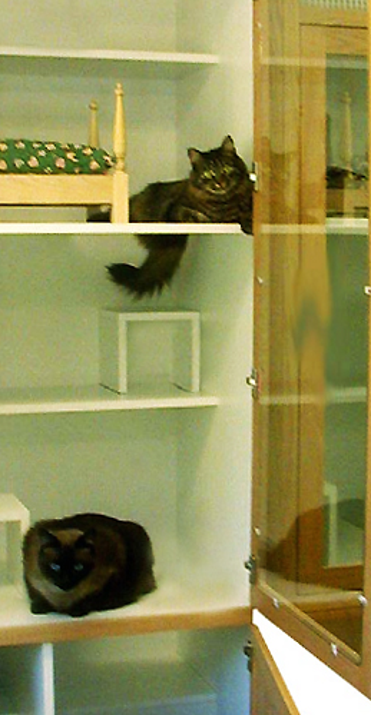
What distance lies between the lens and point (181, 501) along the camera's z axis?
362 centimetres

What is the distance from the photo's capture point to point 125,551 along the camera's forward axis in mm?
3302

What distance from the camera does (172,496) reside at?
143 inches

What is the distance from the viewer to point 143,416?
3592 millimetres

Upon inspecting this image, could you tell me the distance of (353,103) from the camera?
8.86 ft

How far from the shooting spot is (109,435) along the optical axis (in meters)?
3.56

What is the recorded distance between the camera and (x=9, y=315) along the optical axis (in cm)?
347

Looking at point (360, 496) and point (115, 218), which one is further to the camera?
point (115, 218)

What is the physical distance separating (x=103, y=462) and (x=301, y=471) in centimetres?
70

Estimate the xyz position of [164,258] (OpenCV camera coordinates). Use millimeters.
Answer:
(-54, -251, 3513)

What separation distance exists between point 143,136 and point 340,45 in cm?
89

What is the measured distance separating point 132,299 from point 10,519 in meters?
0.66

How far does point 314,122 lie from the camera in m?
2.90

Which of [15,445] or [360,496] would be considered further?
[15,445]

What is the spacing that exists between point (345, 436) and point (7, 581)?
3.19ft

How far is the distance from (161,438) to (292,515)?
0.62 m

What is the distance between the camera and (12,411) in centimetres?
321

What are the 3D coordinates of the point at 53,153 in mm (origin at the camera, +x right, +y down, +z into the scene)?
(-299, -463, 3157)

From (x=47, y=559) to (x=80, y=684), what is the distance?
1.71 ft

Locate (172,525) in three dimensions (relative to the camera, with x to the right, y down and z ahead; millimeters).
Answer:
(-34, 441, 3640)
